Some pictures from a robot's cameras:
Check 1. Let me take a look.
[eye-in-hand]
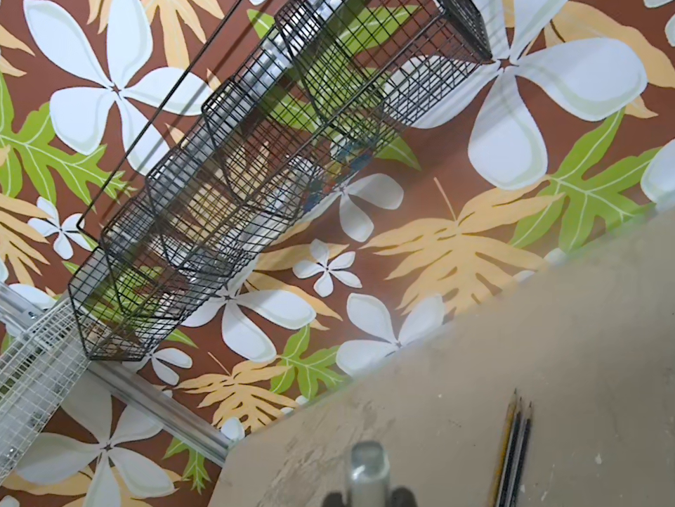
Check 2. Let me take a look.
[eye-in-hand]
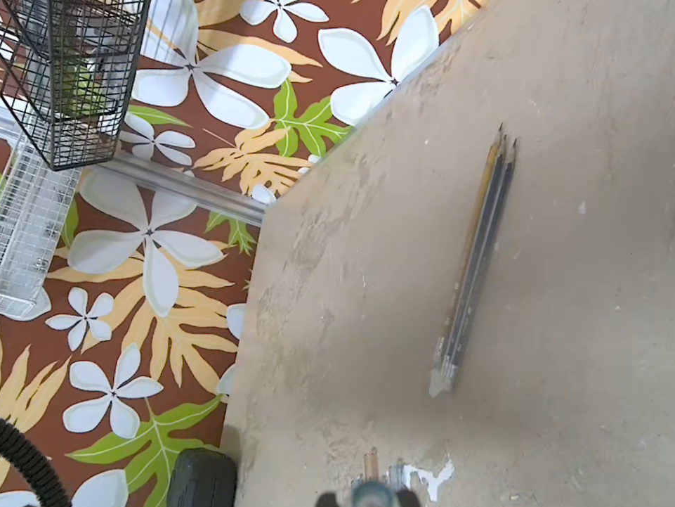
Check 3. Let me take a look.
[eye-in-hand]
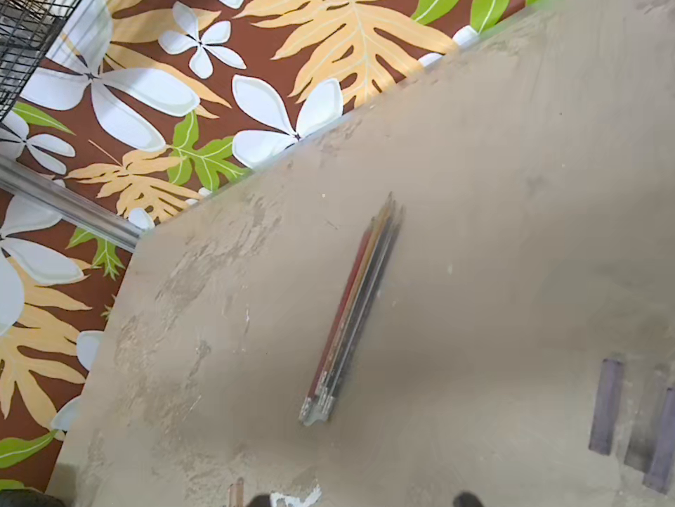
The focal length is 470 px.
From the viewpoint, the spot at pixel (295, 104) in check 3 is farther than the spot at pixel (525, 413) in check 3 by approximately 34.0 centimetres.
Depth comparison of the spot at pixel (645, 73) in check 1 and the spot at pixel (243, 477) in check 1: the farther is the spot at pixel (243, 477) in check 1.
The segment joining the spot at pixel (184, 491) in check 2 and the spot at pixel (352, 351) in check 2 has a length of 36.7 centimetres.
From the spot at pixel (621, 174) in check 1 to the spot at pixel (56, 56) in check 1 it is 65.5 centimetres.
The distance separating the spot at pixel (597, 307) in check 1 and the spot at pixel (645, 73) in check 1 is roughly 22.2 centimetres.
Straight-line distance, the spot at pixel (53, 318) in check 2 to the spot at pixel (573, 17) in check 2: 82.9 centimetres.
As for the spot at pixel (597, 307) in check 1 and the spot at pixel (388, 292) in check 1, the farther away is the spot at pixel (388, 292) in check 1.
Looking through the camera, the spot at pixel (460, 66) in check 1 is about 47.0 centimetres away.
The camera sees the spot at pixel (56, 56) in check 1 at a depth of 55.9 centimetres.
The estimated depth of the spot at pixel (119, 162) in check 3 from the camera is 79.1 centimetres.
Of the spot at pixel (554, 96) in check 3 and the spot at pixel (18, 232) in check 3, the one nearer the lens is the spot at pixel (554, 96) in check 3.
